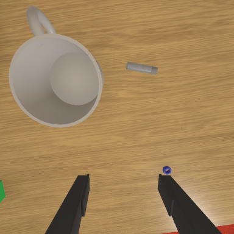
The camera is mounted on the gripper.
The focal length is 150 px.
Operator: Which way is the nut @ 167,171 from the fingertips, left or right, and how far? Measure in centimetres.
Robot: Right 9.3 cm
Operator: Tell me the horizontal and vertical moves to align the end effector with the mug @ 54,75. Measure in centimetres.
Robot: Left 9.0 cm and up 7.3 cm
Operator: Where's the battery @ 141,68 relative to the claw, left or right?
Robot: Right
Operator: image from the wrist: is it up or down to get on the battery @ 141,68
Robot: Up
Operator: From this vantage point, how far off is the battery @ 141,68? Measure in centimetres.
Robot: 21.9 cm
